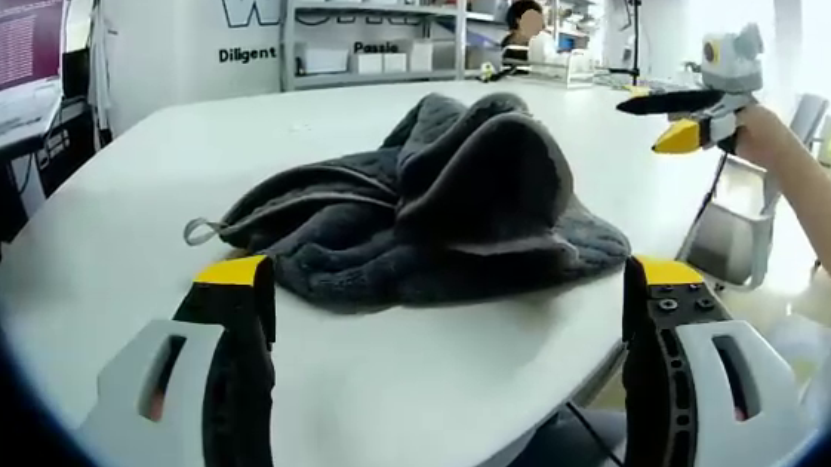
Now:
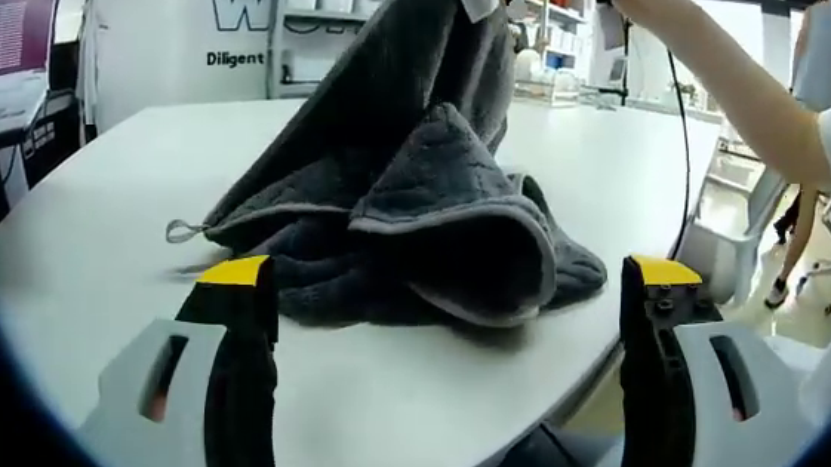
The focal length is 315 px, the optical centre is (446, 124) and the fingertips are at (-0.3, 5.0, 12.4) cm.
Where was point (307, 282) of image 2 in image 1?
[340, 268]
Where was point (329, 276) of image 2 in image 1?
[360, 261]
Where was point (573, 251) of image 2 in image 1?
[597, 226]
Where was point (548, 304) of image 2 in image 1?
[575, 277]
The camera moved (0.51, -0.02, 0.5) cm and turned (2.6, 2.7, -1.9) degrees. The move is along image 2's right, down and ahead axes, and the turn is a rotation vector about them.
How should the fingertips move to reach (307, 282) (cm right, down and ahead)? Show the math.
Match in image 1: (340, 268)
Lens distortion: too large to triangulate
Depth by eye ≈ 16.3 cm
Right of the camera ≈ -8.6 cm
Down from the camera ≈ 9.8 cm
From the fingertips = (right, down, depth) − fingertips = (-8.6, 9.8, 16.3) − (-0.3, 5.0, 12.4) = (-8.3, 4.8, 3.9) cm
Would the fingertips close on that exact spot? no
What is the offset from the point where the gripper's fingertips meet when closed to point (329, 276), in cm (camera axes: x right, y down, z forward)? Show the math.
Match in image 1: (360, 261)
Lens distortion: too large to triangulate
Depth by eye ≈ 16.9 cm
Right of the camera ≈ -7.3 cm
Down from the camera ≈ 9.4 cm
From the fingertips = (right, down, depth) − fingertips = (-7.3, 9.4, 16.9) − (-0.3, 5.0, 12.4) = (-7.0, 4.4, 4.5) cm
Would the fingertips close on that exact spot? no
